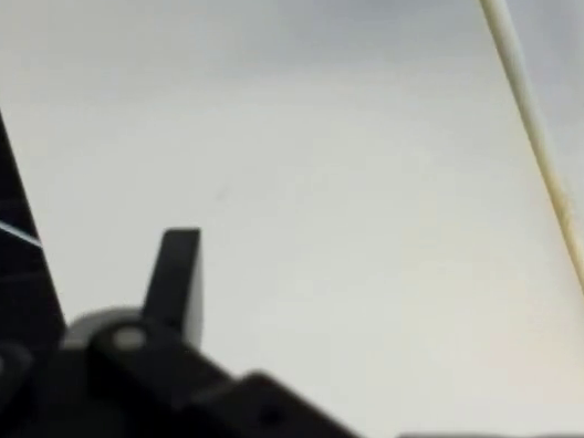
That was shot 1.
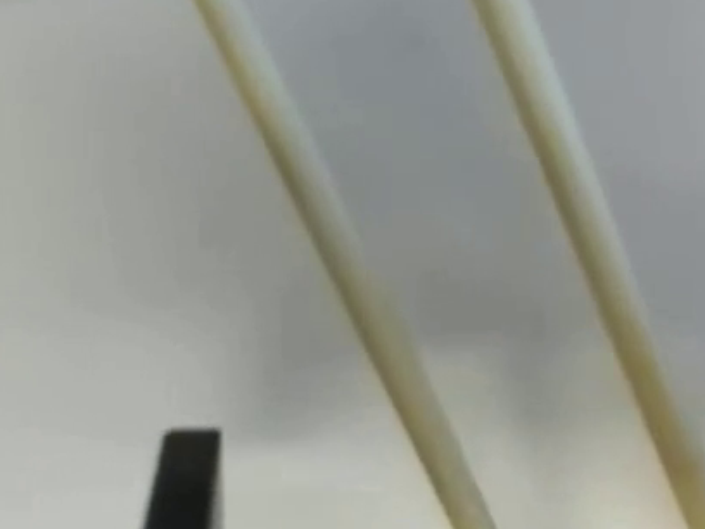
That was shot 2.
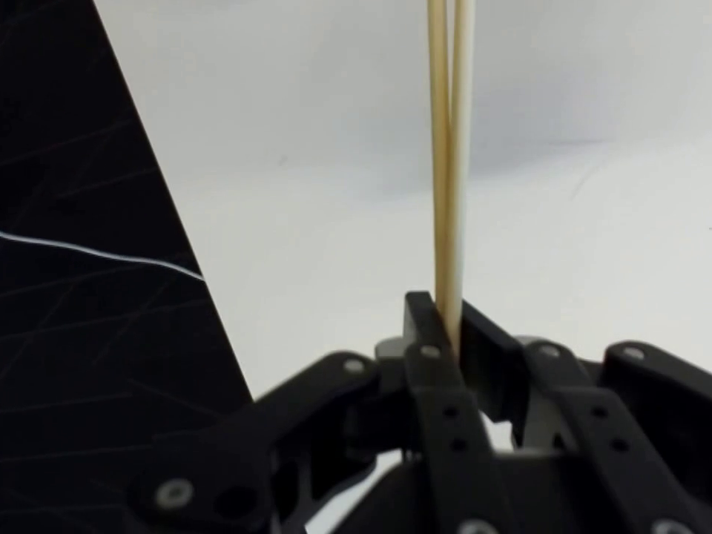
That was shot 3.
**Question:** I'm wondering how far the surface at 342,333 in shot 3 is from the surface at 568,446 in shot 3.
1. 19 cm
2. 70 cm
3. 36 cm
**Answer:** 1

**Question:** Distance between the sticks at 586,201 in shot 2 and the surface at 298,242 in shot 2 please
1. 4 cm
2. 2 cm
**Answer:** 1

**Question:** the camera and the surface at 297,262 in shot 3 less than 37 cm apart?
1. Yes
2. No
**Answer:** 1

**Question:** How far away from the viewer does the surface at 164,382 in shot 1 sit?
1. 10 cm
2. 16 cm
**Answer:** 1

